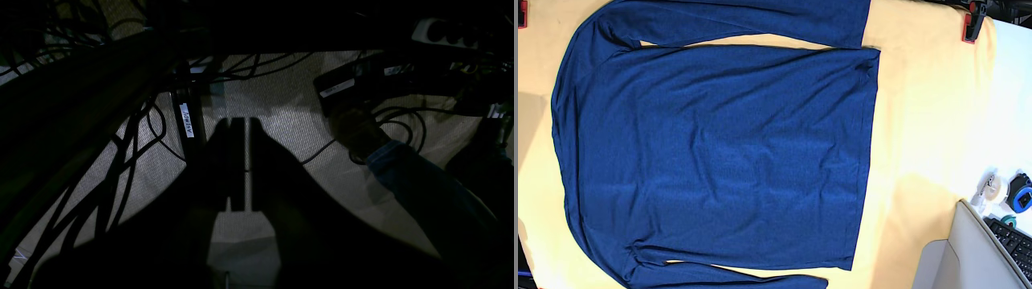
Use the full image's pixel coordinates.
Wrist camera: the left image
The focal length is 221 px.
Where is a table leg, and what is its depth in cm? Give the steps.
Location: (187, 121)
Endpoints: (177, 126), (203, 120)
Apparent span = √((203 − 177)² + (126 − 120)²) = 27 px
Actual span ≈ 6.7 cm
Depth = focal length × actual span / apparent span = 221 × 6.7 / 27 = 54.8 cm
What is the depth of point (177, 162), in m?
0.656
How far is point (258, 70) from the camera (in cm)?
53.7
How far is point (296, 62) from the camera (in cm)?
53.6
